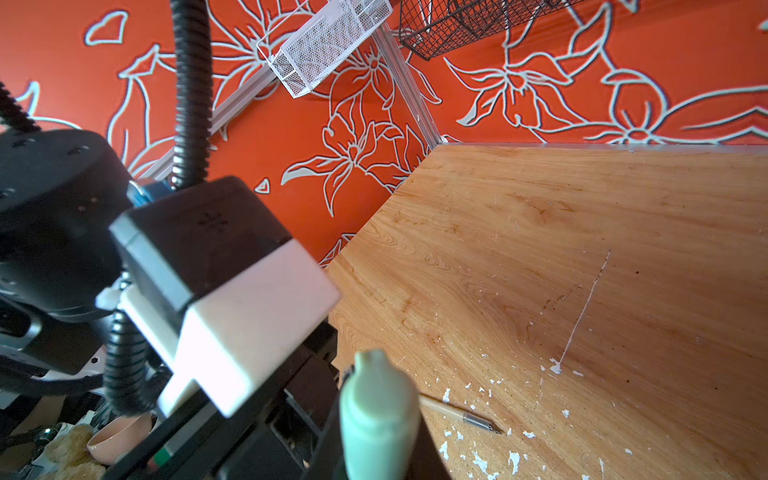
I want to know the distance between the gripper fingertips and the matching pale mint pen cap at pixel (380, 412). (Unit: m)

0.039 meters

